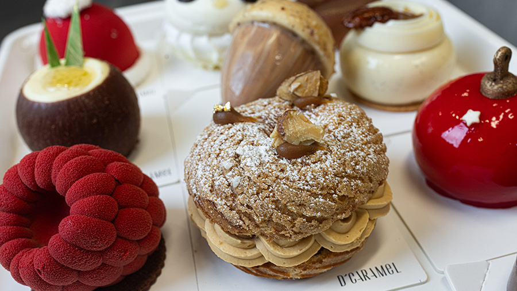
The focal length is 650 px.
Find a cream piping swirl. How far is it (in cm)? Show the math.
Position in the image: (296, 248)
Endpoints: (212, 248), (386, 214)
Size in pixels = √((386 - 212)² + (248 - 214)²) = 177 px
Real size ≈ 6.9 cm
Depth = focal length · real size / size in pixels = 650 · 6.9 / 177 = 25.3 cm
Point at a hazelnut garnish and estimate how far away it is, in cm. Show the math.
Position in the image: (296, 135)
Endpoints: (273, 130), (320, 141)
Size in pixels = √((320 - 273)² + (141 - 130)²) = 48 px
Real size ≈ 1.8 cm
Depth = focal length · real size / size in pixels = 650 · 1.8 / 48 = 24.4 cm
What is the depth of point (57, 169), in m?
0.252
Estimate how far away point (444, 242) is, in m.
0.273
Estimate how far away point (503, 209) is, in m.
0.285
